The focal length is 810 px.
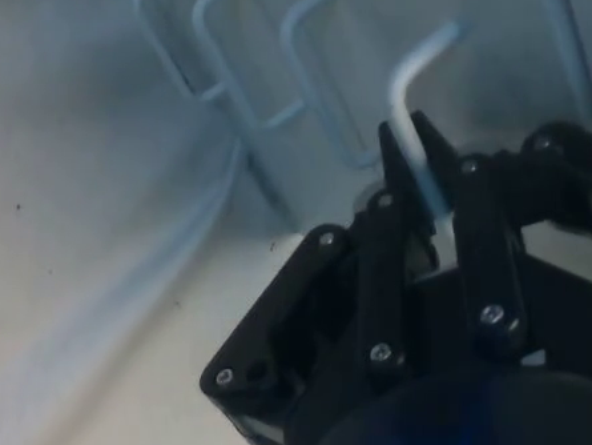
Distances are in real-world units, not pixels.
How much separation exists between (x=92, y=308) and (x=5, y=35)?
6.63 inches

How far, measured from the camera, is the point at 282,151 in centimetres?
46.7

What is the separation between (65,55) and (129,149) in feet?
0.21

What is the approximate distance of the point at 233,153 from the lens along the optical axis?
52.5cm

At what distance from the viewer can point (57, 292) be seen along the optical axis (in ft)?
1.62

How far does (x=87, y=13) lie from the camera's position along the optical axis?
0.45m

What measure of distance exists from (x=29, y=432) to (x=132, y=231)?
143 mm

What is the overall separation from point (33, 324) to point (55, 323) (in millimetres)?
12

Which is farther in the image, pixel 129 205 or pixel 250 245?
pixel 250 245

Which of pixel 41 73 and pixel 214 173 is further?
pixel 214 173

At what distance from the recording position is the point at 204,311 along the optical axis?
54.9 cm

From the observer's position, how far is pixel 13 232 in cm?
47.1

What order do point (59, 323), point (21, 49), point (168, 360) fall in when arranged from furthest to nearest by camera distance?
point (168, 360) → point (59, 323) → point (21, 49)

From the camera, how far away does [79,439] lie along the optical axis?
1.739ft

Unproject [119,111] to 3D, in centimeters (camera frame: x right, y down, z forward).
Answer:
(-10.3, -6.4, 48.0)

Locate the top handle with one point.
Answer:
[399, 97]

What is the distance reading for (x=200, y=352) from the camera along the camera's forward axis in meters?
0.56

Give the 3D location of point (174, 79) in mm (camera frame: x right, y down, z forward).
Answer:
(-70, -83, 477)
